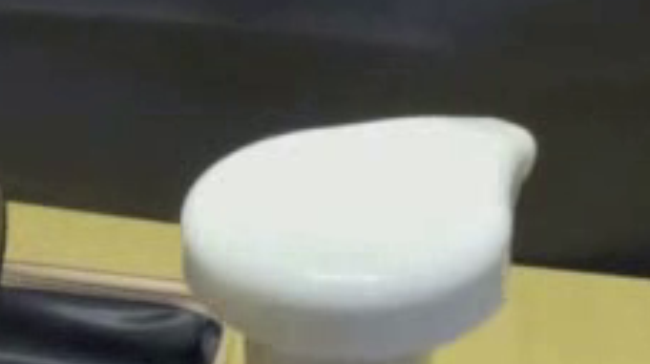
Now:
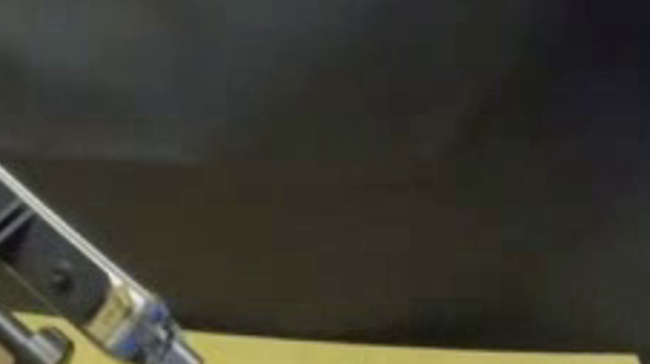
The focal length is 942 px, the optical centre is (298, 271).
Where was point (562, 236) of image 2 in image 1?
out of view
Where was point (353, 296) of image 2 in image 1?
[569, 218]
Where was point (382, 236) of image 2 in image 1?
[615, 153]
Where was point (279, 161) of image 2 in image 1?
[520, 60]
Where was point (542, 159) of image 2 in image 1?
out of view
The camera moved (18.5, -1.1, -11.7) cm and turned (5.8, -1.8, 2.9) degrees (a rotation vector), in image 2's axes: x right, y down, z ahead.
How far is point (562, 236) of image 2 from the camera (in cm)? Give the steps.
Match in image 1: out of view, so can't triangulate
Depth by eye ≈ 77.3 cm
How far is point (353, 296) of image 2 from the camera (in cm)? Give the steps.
Match in image 1: (569, 218)
Lens distortion: too large to triangulate
Depth by eye ≈ 82.4 cm
